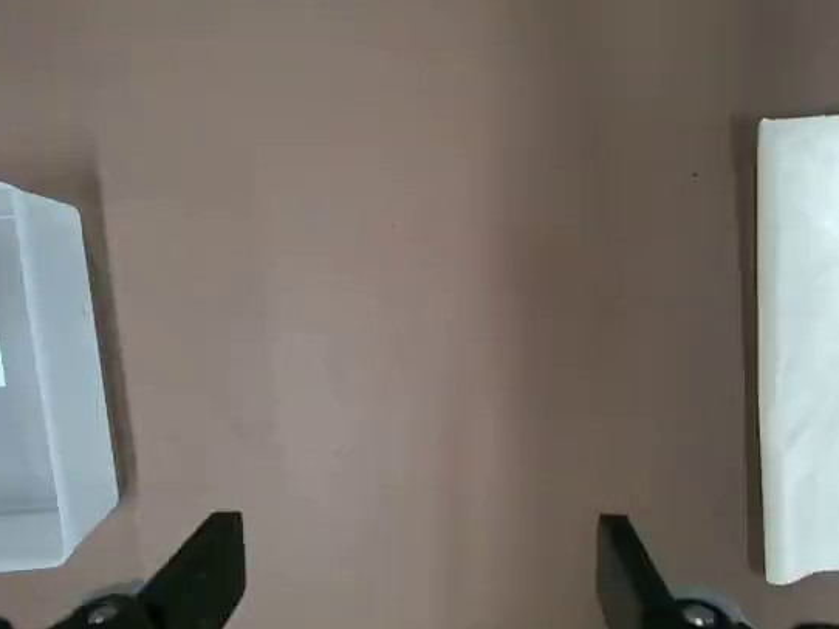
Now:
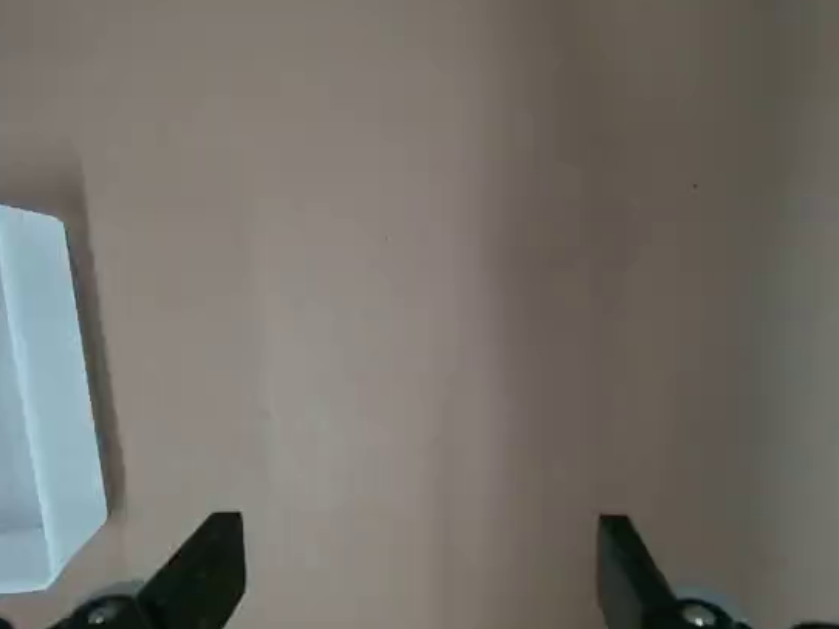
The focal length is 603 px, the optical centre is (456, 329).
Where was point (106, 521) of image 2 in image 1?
[117, 504]
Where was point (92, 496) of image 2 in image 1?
[104, 480]
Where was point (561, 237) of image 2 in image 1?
[564, 228]
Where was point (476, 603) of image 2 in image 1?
[480, 590]
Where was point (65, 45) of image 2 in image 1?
[84, 41]
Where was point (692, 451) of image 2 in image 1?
[695, 440]
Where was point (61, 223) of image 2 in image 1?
[76, 211]
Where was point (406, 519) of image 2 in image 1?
[412, 506]
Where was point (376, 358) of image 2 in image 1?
[383, 346]
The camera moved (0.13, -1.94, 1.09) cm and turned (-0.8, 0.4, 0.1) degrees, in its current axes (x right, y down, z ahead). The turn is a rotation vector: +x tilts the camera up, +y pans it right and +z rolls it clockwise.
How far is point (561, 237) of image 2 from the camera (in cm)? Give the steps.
In image 1: (564, 228)
Lens distortion: small
Corrected for the turn = (564, 228) rotated by (0.8, -0.4, -0.1) degrees = (560, 219)
Parallax in y = 219 - 237 = -18 px
Pixels from centre = 219 - 329 = -110 px
Depth = (focal length * move down - pixels from centre * move ahead) / parallax = (603 * (-1.94) - (-110) * 1.09) / (-18) = (-1169.82 - (-119.9)) / (-18) = -1049.92 / (-18) = 58.3 cm
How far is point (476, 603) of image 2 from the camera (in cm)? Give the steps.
In image 1: (480, 590)
Lens distortion: small
Corrected for the turn = (480, 590) rotated by (0.8, -0.4, -0.1) degrees = (476, 580)
Parallax in y = 580 - 603 = -23 px
Pixels from centre = 580 - 329 = 251 px
Depth = (focal length * move down - pixels from centre * move ahead) / parallax = (603 * (-1.94) - 251 * 1.09) / (-23) = (-1169.82 - 273.59) / (-23) = -1443.41 / (-23) = 62.8 cm
